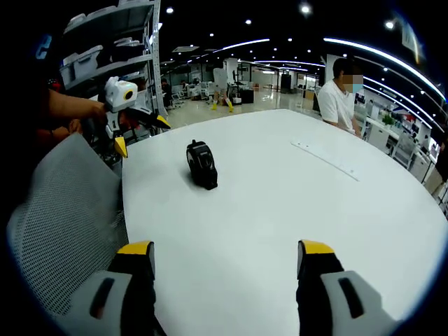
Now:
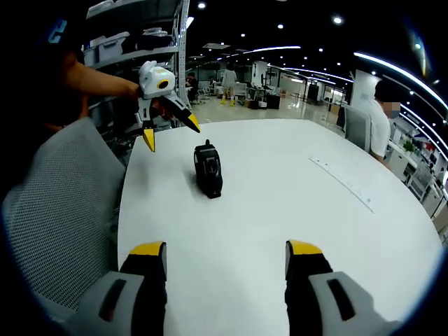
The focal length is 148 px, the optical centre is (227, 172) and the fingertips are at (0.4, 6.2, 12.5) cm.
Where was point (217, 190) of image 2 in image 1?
[214, 180]
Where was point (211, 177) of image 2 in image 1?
[207, 170]
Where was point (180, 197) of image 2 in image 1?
[179, 193]
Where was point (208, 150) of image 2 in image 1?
[200, 146]
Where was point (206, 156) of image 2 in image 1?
[199, 152]
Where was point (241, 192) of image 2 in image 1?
[234, 181]
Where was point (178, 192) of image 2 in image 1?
[176, 188]
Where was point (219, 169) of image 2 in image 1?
[212, 161]
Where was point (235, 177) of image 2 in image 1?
[227, 168]
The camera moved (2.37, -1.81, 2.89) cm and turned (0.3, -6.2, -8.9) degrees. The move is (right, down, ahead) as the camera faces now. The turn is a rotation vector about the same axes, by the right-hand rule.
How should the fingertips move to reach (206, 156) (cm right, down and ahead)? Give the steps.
Match in image 1: (199, 152)
Lens distortion: small
With the camera's turn undone = (199, 152) rotated by (-0.3, 6.2, 8.9) degrees = (219, 150)
Parallax in x = 219 - 206 = 13 px
Pixels from centre = 219 - 227 = -8 px
Depth = (focal length * move right - pixels from centre * move ahead) / parallax = (148 * 2.37 - (-8) * 2.89) / 13 = (350.76 - (-23.12)) / 13 = 373.88 / 13 = 28.8 cm
Right of the camera = (x - centre x) * depth / focal length = (206 - 227) * 28.8 / 148 = -4.1 cm
Down from the camera = (y - centre y) * depth / focal length = (156 - 172) * 28.8 / 148 = -3.1 cm
Offset = (right, down, depth) - fingertips = (-4.1, -3.1, 28.8) - (0.4, 6.2, 12.5) = (-4.5, -9.3, 16.3) cm
If I closed now, would that point be between the fingertips? no
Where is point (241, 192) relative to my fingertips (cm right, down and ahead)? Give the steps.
Match in image 1: (234, 181)
Lens distortion: small
With the camera's turn undone = (234, 181) rotated by (-0.3, 6.2, 8.9) degrees = (249, 184)
Parallax in x = 249 - 241 = 8 px, too small to triangulate
Estimated depth ≈ 31.8 cm
Right of the camera = (x - centre x) * depth / focal length = (241 - 227) * 31.8 / 148 = 3.0 cm
Down from the camera = (y - centre y) * depth / focal length = (192 - 172) * 31.8 / 148 = 4.3 cm
Offset = (right, down, depth) - fingertips = (3.0, 4.3, 31.8) - (0.4, 6.2, 12.5) = (2.6, -1.9, 19.3) cm
If I closed now, would that point be between the fingertips? no
